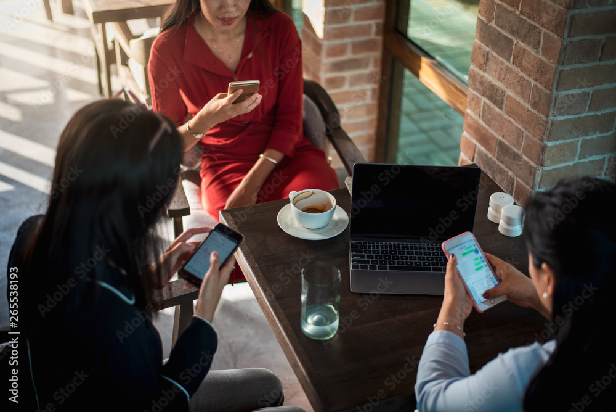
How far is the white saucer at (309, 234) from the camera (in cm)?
164.1
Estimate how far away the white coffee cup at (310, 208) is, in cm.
165.8
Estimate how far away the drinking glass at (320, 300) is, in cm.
133.0
